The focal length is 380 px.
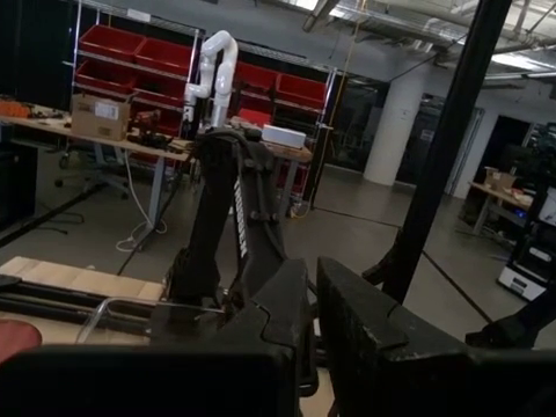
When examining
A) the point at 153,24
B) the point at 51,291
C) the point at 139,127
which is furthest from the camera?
the point at 153,24

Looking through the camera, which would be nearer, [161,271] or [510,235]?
[161,271]

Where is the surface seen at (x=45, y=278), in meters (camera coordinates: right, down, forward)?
(-0.477, 0.144, 0.769)

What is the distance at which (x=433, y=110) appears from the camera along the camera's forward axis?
523.3 cm

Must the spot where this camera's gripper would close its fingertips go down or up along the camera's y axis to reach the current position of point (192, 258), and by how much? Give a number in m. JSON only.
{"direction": "down", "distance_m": 0.064}

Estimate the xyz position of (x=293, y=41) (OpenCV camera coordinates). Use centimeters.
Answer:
(20.6, -220.0, 493.5)

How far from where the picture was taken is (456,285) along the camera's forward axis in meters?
3.503

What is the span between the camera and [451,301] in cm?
320.8

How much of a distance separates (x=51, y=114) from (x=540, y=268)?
4466 mm

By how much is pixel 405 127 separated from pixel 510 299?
2.683 metres

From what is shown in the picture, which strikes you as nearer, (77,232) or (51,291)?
(51,291)

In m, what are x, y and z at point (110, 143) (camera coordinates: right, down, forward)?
(-1.175, -0.459, 2.642)

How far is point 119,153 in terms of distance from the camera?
3540mm

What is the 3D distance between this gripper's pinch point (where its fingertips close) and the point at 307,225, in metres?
4.124

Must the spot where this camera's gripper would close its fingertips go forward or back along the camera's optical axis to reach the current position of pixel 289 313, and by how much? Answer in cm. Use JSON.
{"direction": "back", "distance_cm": 3.9}

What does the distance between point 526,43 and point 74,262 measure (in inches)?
200.34

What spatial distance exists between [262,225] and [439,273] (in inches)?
149.22

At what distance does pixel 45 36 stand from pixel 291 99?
277.6cm

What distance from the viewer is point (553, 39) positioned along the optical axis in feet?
13.406

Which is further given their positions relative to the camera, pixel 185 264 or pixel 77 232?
pixel 77 232

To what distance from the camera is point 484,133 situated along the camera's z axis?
5.085 m

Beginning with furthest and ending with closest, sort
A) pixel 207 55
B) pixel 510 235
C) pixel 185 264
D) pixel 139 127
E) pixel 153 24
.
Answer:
1. pixel 510 235
2. pixel 153 24
3. pixel 139 127
4. pixel 207 55
5. pixel 185 264

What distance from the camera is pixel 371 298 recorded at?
77mm

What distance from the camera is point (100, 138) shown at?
2.627m

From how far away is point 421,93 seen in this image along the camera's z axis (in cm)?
514.7

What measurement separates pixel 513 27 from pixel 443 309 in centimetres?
333.2

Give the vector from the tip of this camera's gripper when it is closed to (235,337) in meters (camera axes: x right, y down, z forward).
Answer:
(-0.018, 0.001, -0.048)
